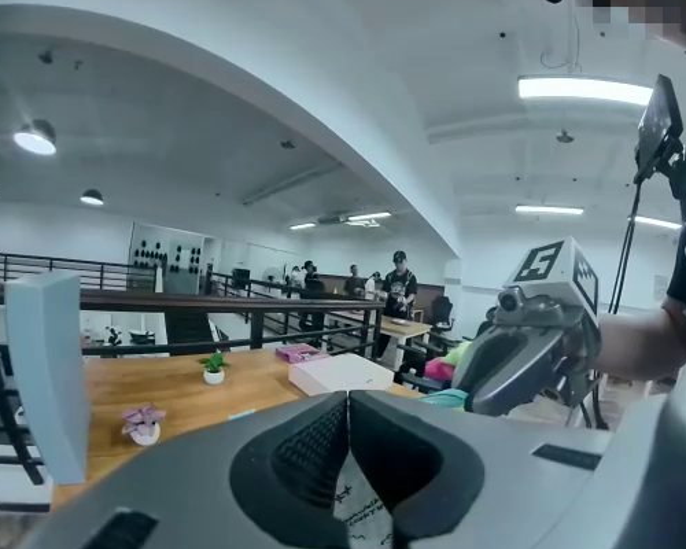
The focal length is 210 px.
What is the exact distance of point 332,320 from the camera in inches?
102.19

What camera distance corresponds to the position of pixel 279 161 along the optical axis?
381.4 centimetres

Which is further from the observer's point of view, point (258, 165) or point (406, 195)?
point (258, 165)

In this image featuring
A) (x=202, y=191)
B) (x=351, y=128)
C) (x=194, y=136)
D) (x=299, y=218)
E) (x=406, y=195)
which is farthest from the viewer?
(x=299, y=218)

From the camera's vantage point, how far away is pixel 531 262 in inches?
7.13

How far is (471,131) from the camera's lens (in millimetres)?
2237

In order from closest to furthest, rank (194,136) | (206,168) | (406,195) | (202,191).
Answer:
(406,195), (194,136), (206,168), (202,191)

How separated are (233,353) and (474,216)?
5.406 meters

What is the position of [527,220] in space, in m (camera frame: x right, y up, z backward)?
(4.058, 1.265, -3.644)

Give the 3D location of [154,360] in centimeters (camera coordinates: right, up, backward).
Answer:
(-68.6, -29.9, -55.7)

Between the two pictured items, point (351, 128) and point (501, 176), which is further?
point (501, 176)

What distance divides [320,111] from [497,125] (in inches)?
96.56

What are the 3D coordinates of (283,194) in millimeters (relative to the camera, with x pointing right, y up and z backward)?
(-1569, 2139, -5225)

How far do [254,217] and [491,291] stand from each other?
6562mm

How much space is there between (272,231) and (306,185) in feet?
6.043

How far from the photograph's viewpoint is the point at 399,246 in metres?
5.472

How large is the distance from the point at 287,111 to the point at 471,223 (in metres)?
4.764

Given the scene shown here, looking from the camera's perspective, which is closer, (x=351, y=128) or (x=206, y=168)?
(x=351, y=128)

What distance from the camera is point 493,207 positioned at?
4.043 m

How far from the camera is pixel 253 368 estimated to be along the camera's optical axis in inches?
27.86

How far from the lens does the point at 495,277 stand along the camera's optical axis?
13.300ft

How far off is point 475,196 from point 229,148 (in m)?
4.939

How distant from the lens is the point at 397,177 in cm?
198.1
